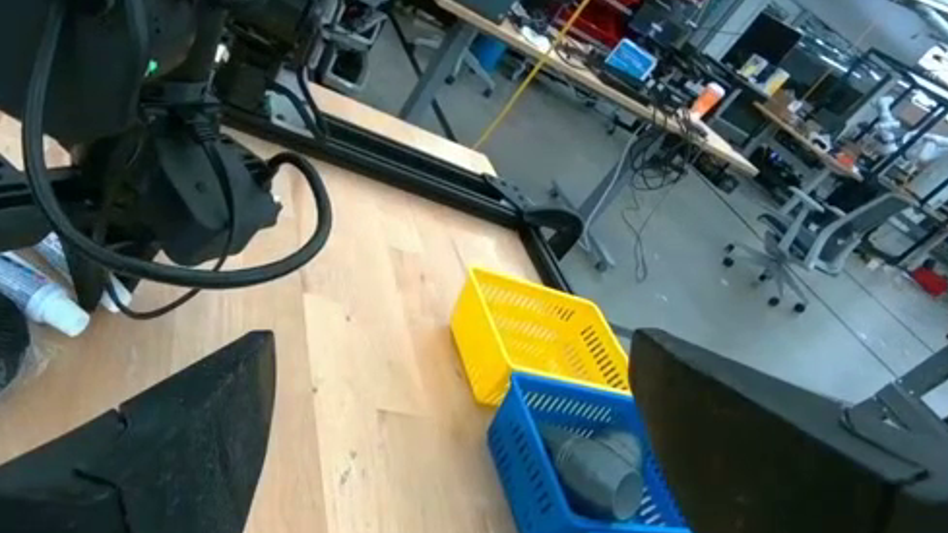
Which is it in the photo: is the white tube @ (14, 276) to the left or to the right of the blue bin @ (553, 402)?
Left
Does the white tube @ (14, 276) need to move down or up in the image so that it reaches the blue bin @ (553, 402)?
Down
